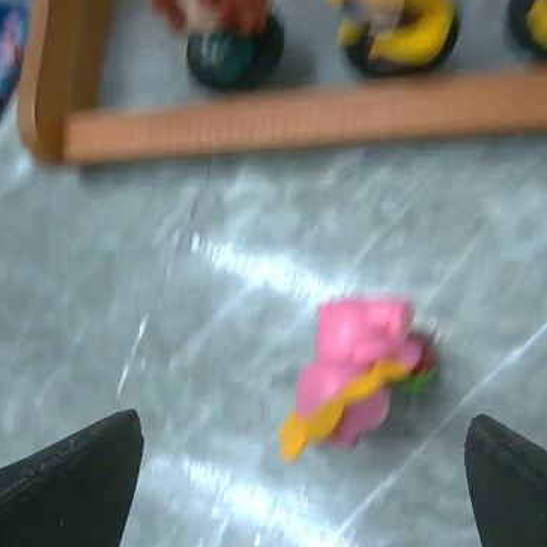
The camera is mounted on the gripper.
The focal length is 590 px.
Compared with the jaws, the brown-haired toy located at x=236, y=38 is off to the left.
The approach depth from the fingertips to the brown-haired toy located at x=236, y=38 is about 167 millimeters.
